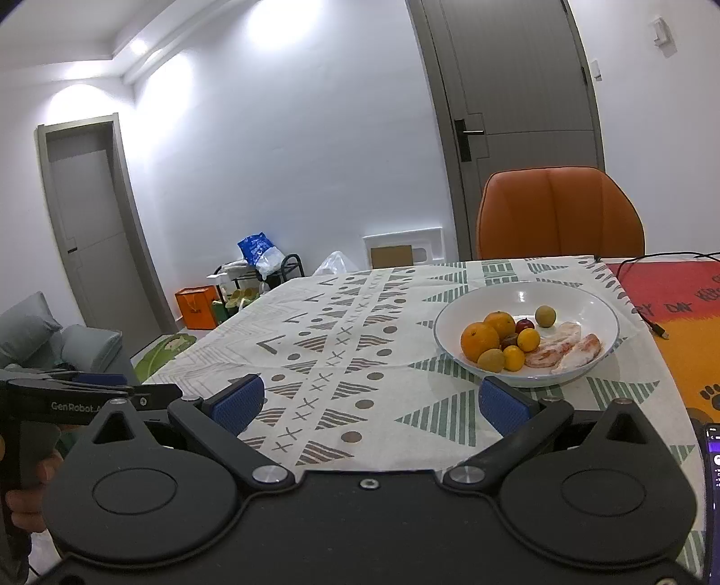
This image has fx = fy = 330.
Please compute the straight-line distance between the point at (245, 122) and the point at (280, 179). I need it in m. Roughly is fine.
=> 0.5 meters
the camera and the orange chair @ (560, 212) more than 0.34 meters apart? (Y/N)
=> Y
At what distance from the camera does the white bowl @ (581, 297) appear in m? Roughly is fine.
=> 0.4 meters
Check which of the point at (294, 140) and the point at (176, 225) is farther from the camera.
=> The point at (176, 225)
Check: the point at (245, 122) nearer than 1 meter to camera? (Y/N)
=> N
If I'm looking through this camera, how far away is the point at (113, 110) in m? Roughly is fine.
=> 1.8 meters
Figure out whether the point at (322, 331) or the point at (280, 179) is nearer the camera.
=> The point at (322, 331)
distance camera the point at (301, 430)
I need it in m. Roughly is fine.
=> 0.3 meters
